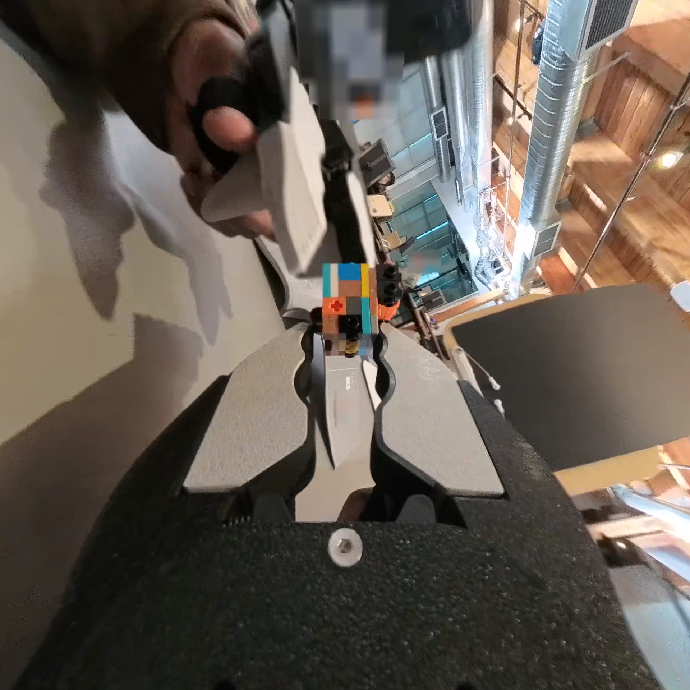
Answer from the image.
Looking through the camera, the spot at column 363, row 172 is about 2.07 m away.
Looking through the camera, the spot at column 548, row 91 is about 2.55 m away.
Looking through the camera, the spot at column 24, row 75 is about 0.16 m away.
